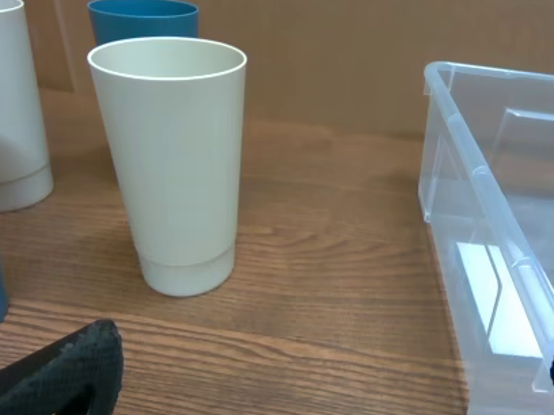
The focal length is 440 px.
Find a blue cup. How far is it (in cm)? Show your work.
Position in the image: (132, 16)
Opposite edges: (91, 22), (197, 13)
Apparent span = √((197 − 91)² + (22 − 13)²) = 106 px
True span ≈ 8.3 cm
Depth = focal length × true span / apparent span = 440 × 8.3 / 106 = 34.5 cm
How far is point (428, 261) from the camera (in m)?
0.389
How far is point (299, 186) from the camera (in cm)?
47.4
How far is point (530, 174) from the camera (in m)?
0.459
